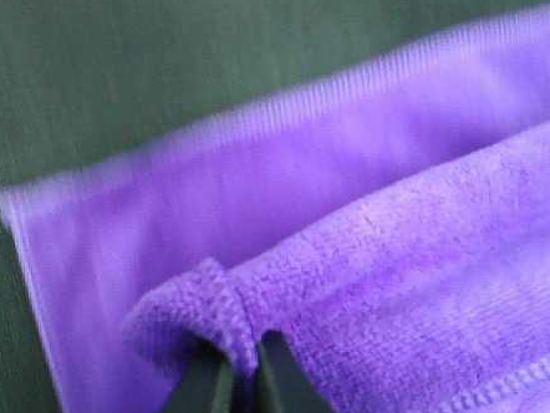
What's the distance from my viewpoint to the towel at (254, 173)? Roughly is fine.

Around 23 cm

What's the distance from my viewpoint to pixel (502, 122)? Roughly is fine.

Around 25 cm

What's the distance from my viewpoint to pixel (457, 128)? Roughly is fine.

Around 25 cm

